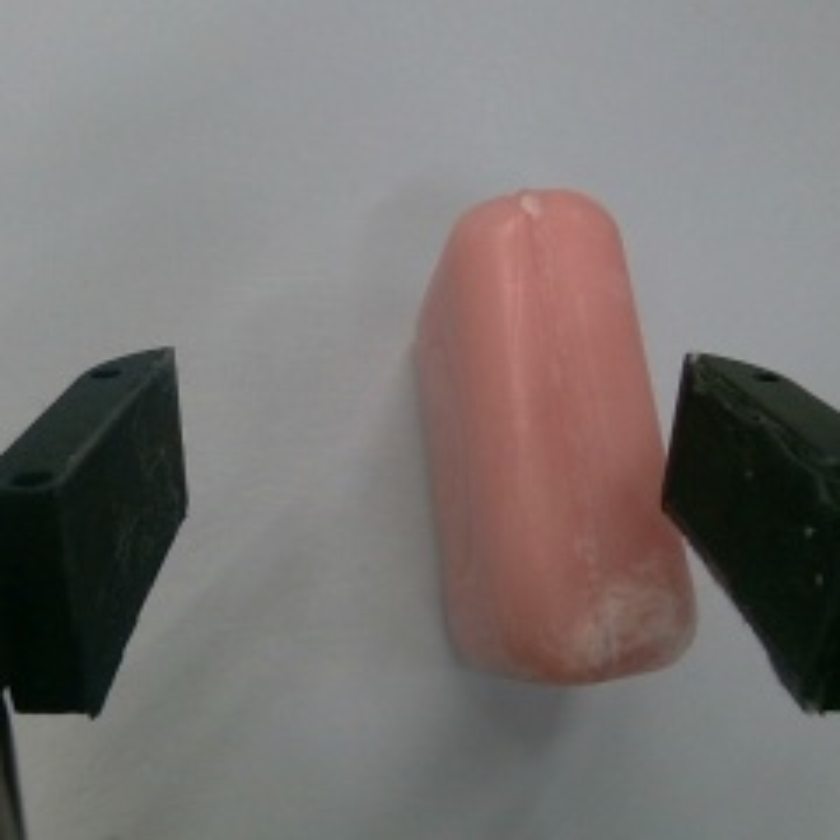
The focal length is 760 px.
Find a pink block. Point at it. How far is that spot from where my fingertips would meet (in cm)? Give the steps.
Where the fingertips would meet: pixel (411, 387), depth ~ 10.8 cm
Pink block: pixel (572, 610), depth ~ 10.6 cm
Forward = object depth - fingertip depth = 10.6 - 10.8 = -0.2 cm
Right of the fingertips ~ 2.2 cm
Down from the fingertips ~ 3.1 cm
Distance = sqrt(forward**2 + right**2 + down**2) = sqrt((-0.2)**2 + 2.2**2 + 3.1**2) = 3.8 cm
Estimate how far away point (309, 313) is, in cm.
17.2
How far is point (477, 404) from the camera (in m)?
0.120
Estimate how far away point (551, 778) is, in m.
0.149
